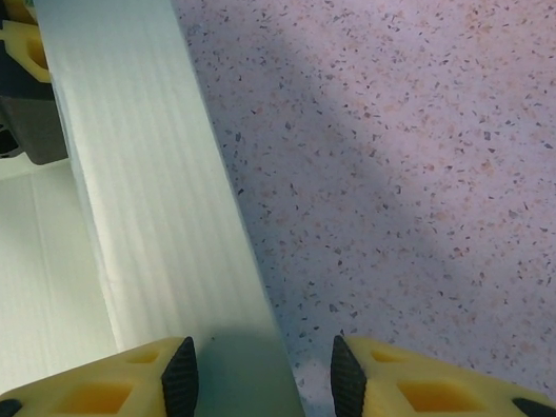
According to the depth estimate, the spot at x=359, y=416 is 0.07 meters from the camera.
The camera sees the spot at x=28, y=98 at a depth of 0.11 meters.
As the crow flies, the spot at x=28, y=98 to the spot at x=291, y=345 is 0.14 meters.
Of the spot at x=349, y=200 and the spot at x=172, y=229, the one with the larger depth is the spot at x=349, y=200.
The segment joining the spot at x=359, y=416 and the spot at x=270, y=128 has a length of 0.16 meters.
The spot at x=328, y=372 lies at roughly 0.19 meters from the camera.
